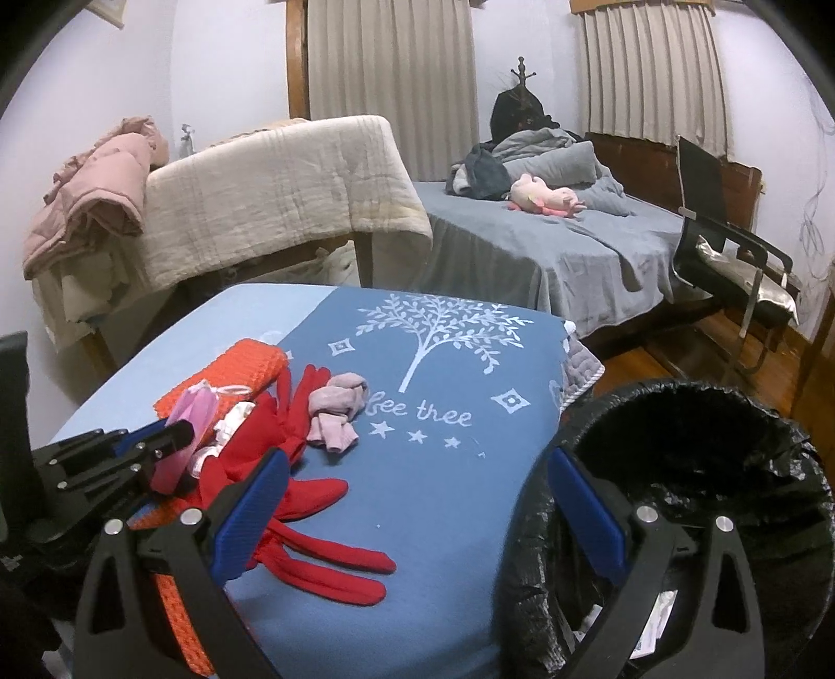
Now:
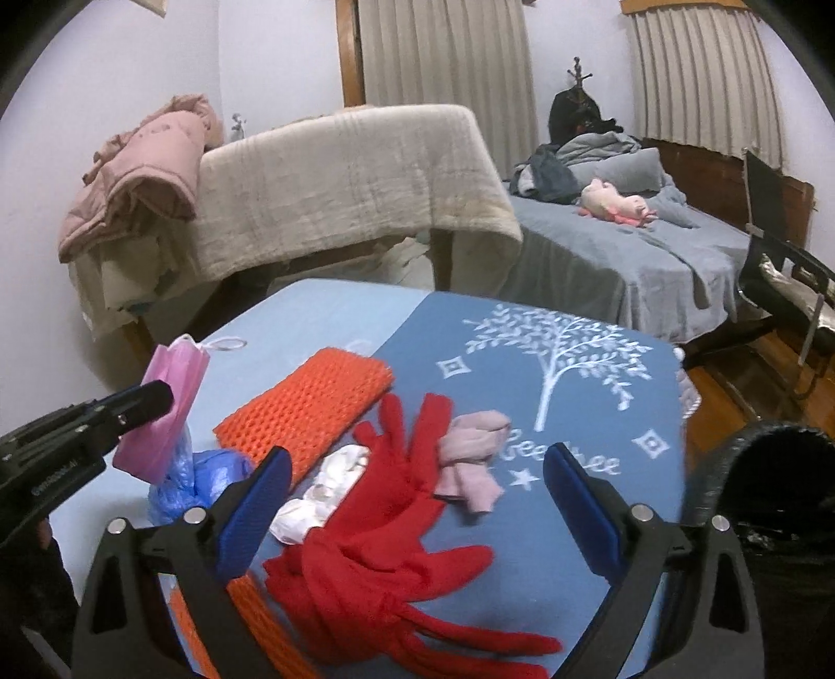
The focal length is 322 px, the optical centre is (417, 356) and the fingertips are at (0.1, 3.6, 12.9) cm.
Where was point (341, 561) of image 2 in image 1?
[225, 484]
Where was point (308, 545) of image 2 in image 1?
[203, 472]
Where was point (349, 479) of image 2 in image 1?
[237, 424]
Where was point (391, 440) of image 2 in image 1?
[278, 402]
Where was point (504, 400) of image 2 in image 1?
[375, 370]
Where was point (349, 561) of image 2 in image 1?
[231, 483]
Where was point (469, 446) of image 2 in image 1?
[327, 399]
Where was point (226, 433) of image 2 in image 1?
[162, 407]
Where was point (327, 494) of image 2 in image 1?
[223, 437]
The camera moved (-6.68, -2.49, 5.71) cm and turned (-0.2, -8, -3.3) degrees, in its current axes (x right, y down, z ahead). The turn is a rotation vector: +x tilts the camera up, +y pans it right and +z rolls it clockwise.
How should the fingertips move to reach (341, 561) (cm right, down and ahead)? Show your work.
Same point in image 1: (225, 484)
Lens distortion: too large to triangulate
Depth ≈ 12.6 cm
Right of the camera ≈ -3.6 cm
Down from the camera ≈ 9.7 cm
Offset = (right, down, depth) - fingertips = (-3.6, 9.7, 12.6) - (0.1, 3.6, 12.9) = (-3.7, 6.1, -0.3) cm
Between the fingers? no
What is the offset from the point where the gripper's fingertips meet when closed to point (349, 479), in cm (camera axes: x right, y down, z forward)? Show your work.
Same point in image 1: (237, 424)
Lens distortion: noticeable, but triangulation still works here
Without the rotation = (237, 424) rotated by (0.2, 8, 3.3) degrees = (289, 410)
Parallax in y = 410 - 479 = -69 px
Pixels from centre = 410 - 356 = 54 px
Depth = (focal length × move down - pixels from centre × move ahead) / parallax = (322 × (-2.49) - 54 × 5.71) / (-69) = (-801.78 - 308.34) / (-69) = -1110.12 / (-69) = 16.1 cm
Right of the camera ≈ -3.7 cm
Down from the camera ≈ 6.6 cm
Offset = (right, down, depth) - fingertips = (-3.7, 6.6, 16.1) - (0.1, 3.6, 12.9) = (-3.8, 3.0, 3.2) cm
Between the fingers? no
